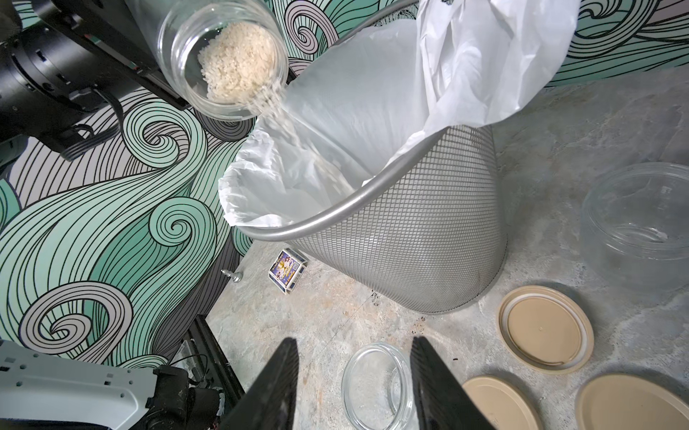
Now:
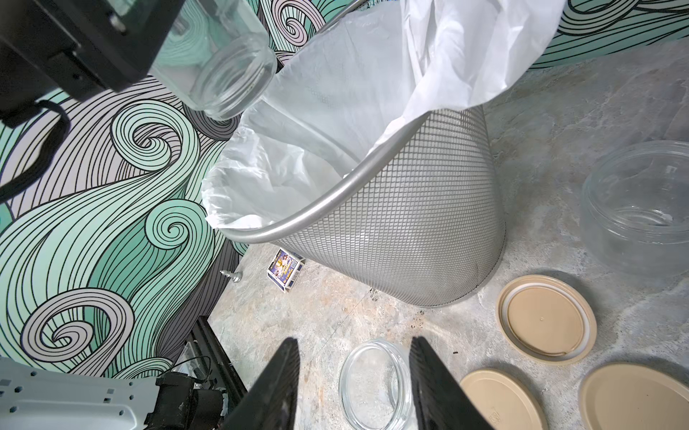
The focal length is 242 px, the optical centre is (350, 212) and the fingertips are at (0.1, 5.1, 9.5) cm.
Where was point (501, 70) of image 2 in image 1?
[515, 93]
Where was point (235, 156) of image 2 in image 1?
[250, 158]
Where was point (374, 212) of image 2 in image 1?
[389, 217]
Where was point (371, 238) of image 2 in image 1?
[382, 242]
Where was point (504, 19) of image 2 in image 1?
[518, 46]
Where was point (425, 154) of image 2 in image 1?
[440, 165]
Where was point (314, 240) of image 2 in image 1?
[330, 241]
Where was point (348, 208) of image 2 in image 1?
[367, 212]
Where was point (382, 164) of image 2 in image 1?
[402, 173]
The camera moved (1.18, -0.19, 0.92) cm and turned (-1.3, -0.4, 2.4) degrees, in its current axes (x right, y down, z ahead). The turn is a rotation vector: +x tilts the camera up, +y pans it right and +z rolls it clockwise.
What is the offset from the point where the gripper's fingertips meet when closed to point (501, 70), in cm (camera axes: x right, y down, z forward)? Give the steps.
Same point in image 1: (515, 93)
Lens distortion: small
With the camera's turn undone = (515, 93) rotated by (1.3, 0.4, -2.4) degrees = (514, 79)
Shift in x = 514 - 501 = 13 px
Pixels from centre = 514 - 350 = 164 px
Depth = (focal length * move right - pixels from centre * move ahead) / shift = (242 * 1.18 - 164 * 0.92) / 13 = (285.56 - 150.88) / 13 = 134.68 / 13 = 10.4 cm
Right of the camera ≈ 6.5 cm
Down from the camera ≈ -5.7 cm
From the fingertips = (right, down, depth) - fingertips = (6.5, -5.7, 10.4) - (0.1, 5.1, 9.5) = (6.4, -10.8, 0.9) cm
Between the fingers? no
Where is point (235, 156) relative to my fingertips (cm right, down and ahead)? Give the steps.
Same point in image 1: (250, 158)
Lens distortion: small
With the camera's turn undone = (250, 158) rotated by (1.3, 0.4, -2.4) degrees = (249, 157)
Shift in x = 249 - 235 = 14 px
Pixels from centre = 249 - 350 = -101 px
Depth = (focal length * move right - pixels from centre * move ahead) / shift = (242 * 1.18 - (-101) * 0.92) / 14 = (285.56 - (-92.92)) / 14 = 378.48 / 14 = 27.0 cm
Right of the camera ≈ -12.9 cm
Down from the camera ≈ -5.9 cm
From the fingertips = (right, down, depth) - fingertips = (-12.9, -5.9, 27.0) - (0.1, 5.1, 9.5) = (-13.0, -11.0, 17.5) cm
Between the fingers? no
